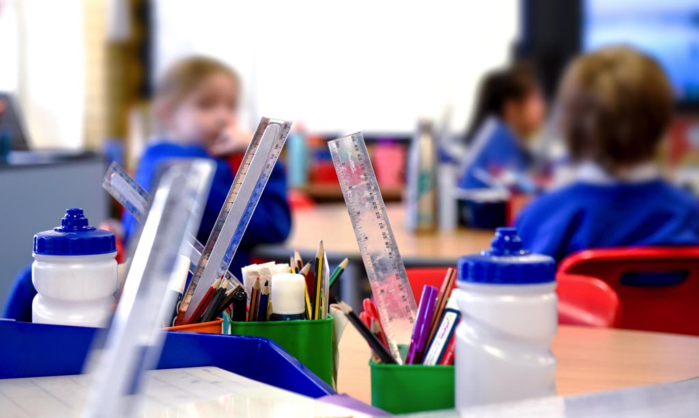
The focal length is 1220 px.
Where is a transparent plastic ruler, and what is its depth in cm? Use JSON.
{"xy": [374, 239], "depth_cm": 112.0}
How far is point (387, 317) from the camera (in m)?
1.118
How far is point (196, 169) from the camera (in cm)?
81.5
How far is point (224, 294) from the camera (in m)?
1.165
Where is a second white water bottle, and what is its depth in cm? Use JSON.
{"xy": [504, 324], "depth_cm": 97.0}
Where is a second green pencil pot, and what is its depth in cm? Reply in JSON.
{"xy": [298, 341], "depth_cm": 114.5}
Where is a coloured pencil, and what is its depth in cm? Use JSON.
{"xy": [441, 302], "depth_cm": 108.3}
